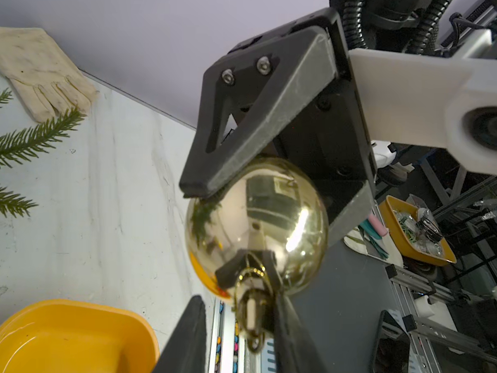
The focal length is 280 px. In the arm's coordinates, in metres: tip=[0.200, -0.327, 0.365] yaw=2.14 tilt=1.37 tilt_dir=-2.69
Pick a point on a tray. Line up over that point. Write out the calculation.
Tray: at (69, 351)
Going straight down, the gripper lands at: (243, 310)
Gap right in the image: about -0.037 m
Gap up in the image: about 0.068 m, ignoring height (the point only appears below the landing spot because of the viewpoint)
Image right, in the arm's axes = (cos(yaw), sin(yaw)) = (cos(2.14), sin(2.14)) = (-0.539, 0.842)
Image up, in the arm's axes = (-sin(yaw), cos(yaw)) = (-0.842, -0.539)
Move = gap right * image right + gap up * image up = -0.037 * (-0.539, 0.842) + 0.068 * (-0.842, -0.539) = (-0.037, -0.068) m
Goal = tip + move = (0.200, -0.327) + (-0.037, -0.068) = (0.163, -0.395) m
Distance to move = sqrt((-0.037)^2 + (-0.068)^2) = 0.077 m
Already lined up (within 0.02 m)? 0.077 >= 0.02, so no
